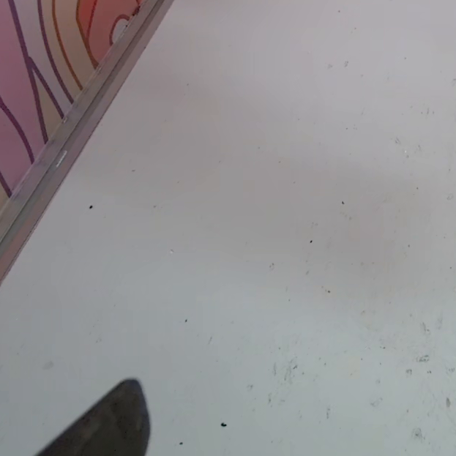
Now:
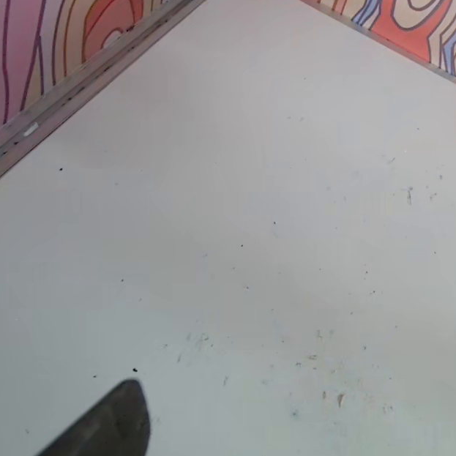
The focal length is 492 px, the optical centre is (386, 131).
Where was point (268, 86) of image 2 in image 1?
[299, 33]
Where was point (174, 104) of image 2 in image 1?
[197, 89]
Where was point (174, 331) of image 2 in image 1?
[257, 366]
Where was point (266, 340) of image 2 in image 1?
[365, 350]
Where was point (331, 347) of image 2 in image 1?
[444, 339]
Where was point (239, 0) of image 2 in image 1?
out of view
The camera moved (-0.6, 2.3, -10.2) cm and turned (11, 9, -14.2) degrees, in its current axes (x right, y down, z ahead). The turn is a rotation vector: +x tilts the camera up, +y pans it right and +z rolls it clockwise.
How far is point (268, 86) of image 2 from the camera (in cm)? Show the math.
Match in image 1: (299, 33)
Lens distortion: small, but non-square pixels can throw off triangulation
Depth by eye ≈ 54.0 cm
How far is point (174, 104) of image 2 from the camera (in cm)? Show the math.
Match in image 1: (197, 89)
Lens distortion: small
Corrected for the turn = (197, 89) rotated by (-11, -9, 14.2) degrees = (110, 125)
Disparity in x = 110 − 174 = -64 px
Pixels from centre = 110 − 386 = -276 px
Depth = (focal length × move right − pixels from centre × move ahead) / disparity = (492 × (-0.6) − (-276) × (-10.2)) / (-64) = (-295.2 − 2815.2) / (-64) = -3110.4 / (-64) = 48.6 cm
